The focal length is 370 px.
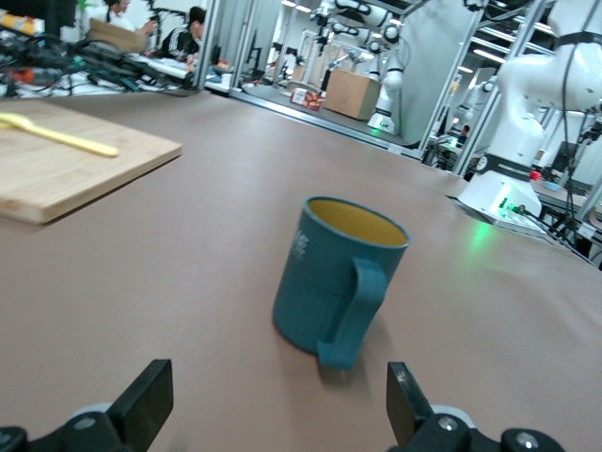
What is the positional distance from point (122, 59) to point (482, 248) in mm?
1205

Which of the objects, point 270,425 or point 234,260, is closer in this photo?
point 270,425

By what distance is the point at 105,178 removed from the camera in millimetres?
383

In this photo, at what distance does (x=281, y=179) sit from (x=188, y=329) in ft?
1.457

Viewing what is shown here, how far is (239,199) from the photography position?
1.640 ft

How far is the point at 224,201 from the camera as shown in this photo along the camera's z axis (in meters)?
0.471

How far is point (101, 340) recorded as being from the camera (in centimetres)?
21.3

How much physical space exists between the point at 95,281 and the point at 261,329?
124mm

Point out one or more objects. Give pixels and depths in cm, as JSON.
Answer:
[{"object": "yellow fork", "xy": [59, 135], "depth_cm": 44.3}]

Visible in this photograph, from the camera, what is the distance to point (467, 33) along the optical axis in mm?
1962

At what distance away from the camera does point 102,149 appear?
44.6 cm

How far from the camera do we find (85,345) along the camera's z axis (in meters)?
0.207

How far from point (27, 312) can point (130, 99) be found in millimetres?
830

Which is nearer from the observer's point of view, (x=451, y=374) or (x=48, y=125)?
(x=451, y=374)

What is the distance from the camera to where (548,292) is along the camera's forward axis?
54.2cm

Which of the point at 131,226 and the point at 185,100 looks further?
the point at 185,100

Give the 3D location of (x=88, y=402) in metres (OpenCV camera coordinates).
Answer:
(-0.105, 0.084, 0.177)

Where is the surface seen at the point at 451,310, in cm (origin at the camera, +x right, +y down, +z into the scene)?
(15.7, 8.6, 38.9)
